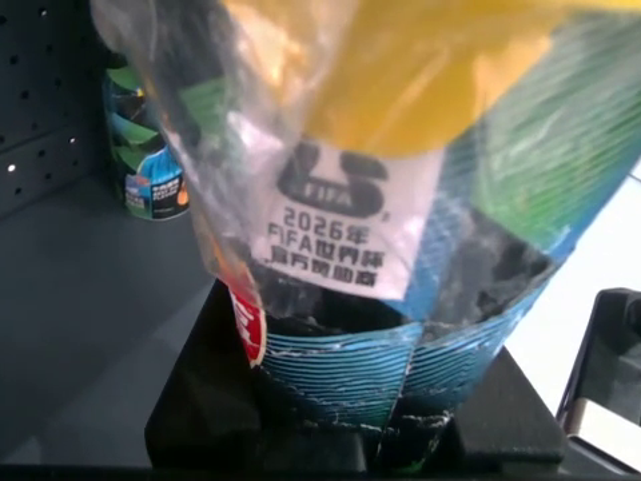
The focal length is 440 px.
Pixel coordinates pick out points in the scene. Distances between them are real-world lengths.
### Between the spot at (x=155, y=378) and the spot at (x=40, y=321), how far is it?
87 millimetres

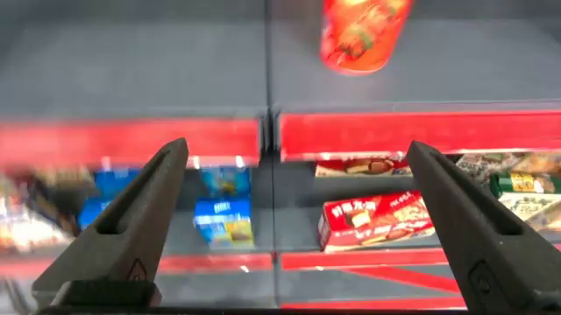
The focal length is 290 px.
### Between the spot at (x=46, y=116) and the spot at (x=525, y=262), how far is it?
321 millimetres

